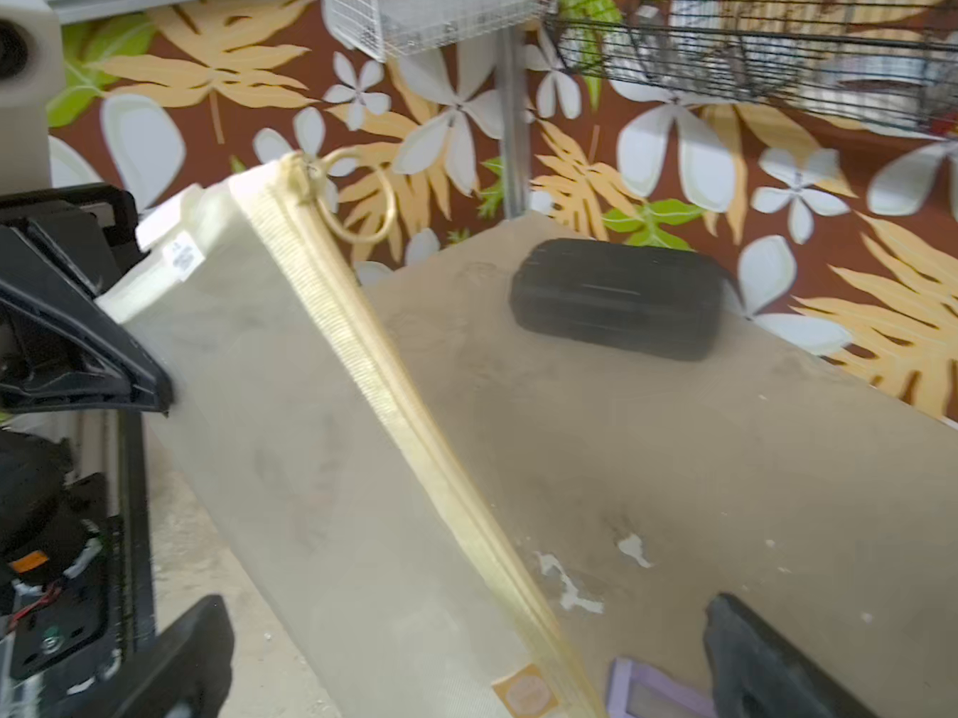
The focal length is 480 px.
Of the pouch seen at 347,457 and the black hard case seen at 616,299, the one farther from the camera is the black hard case.
